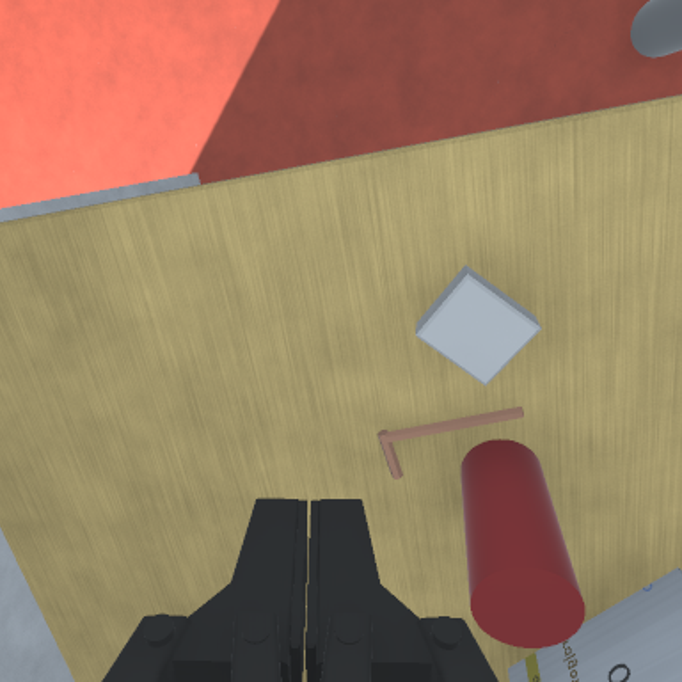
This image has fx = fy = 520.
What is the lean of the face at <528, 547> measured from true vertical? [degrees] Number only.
0
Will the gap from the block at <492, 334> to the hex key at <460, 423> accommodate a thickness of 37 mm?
no
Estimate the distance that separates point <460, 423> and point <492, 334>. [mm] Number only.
55
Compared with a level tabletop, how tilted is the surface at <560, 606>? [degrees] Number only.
0
